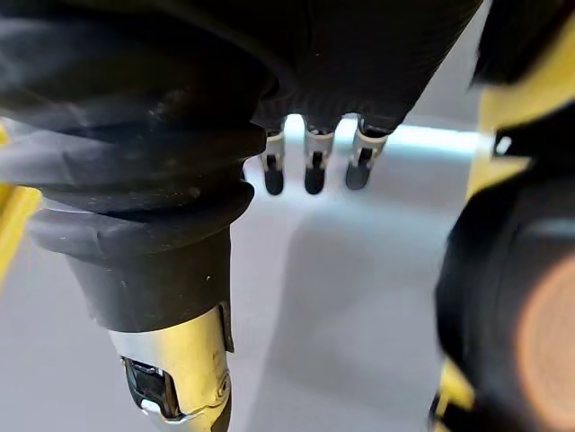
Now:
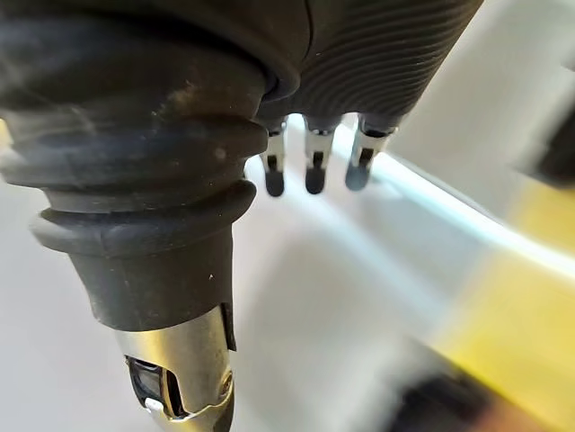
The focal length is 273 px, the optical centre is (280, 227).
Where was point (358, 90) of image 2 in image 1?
on the gripper
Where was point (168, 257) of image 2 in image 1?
on the gripper
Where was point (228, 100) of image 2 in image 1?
on the gripper
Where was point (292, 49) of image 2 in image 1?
on the gripper
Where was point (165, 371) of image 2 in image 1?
on the gripper
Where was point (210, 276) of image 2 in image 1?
on the gripper
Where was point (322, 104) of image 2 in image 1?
on the gripper
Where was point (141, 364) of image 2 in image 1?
on the gripper
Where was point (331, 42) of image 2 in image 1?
on the gripper
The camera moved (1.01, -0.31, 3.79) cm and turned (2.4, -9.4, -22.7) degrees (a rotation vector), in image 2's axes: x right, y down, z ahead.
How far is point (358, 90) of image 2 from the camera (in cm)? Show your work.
Same point in image 1: it moves with the camera, so can't triangulate
Depth: about 8.3 cm
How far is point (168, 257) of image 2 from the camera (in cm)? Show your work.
Same point in image 1: it moves with the camera, so can't triangulate
Depth: about 6.2 cm
